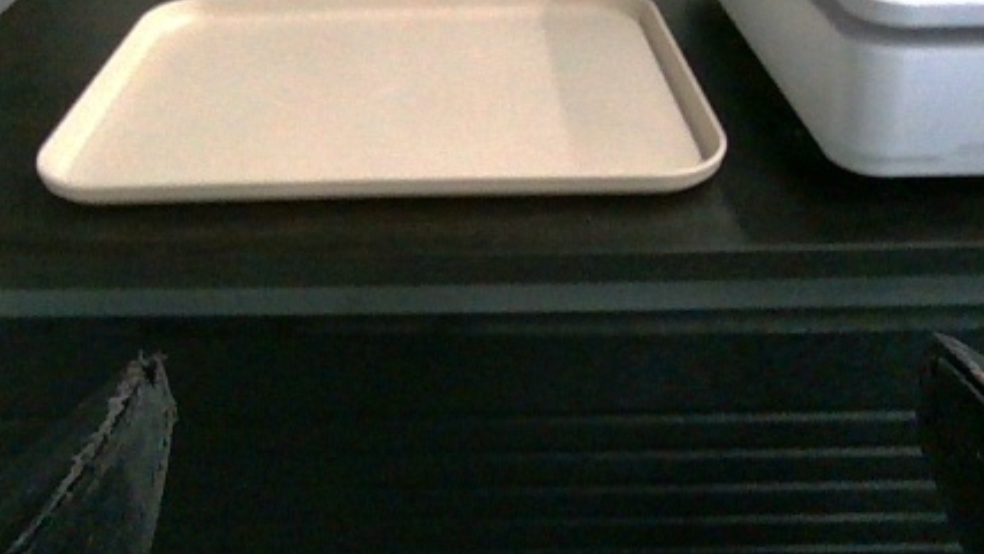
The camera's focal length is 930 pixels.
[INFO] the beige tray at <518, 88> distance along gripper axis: 35.5 cm.
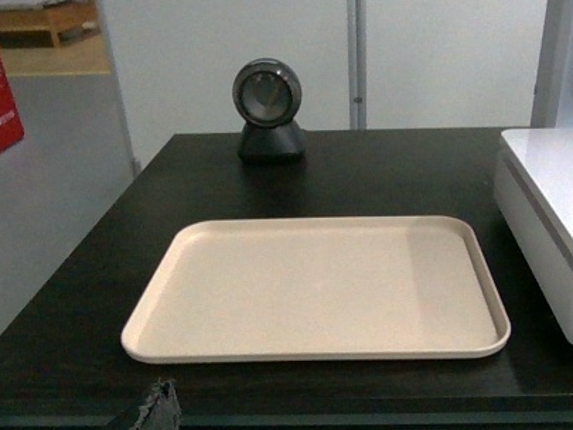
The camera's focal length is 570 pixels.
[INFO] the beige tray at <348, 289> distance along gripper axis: 34.8 cm.
